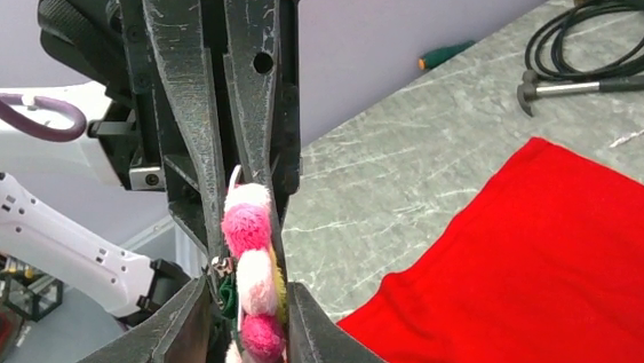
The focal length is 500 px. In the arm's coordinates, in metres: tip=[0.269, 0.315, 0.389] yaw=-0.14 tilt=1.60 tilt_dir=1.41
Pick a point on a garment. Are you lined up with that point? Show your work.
Garment: pixel (578, 276)
Going straight down, the gripper lands at: (246, 290)
Gap right in the picture ≈ 0.126 m
Gap up in the picture ≈ 0.190 m
Picture right, in the arm's axes = (cos(yaw), sin(yaw)) = (cos(-0.14), sin(-0.14)) = (0.990, -0.140)
Picture up, in the arm's axes = (-sin(yaw), cos(yaw)) = (0.140, 0.990)
Move = gap right · picture right + gap up · picture up = 0.126 · (0.990, -0.140) + 0.190 · (0.140, 0.990) = (0.151, 0.170) m
New position = tip + move = (0.269, 0.315) + (0.151, 0.170) = (0.420, 0.485) m
Length of the move = √(0.151² + 0.170²) = 0.227 m
Lined up (within 0.02 m)? 0.227 ≥ 0.02, so no
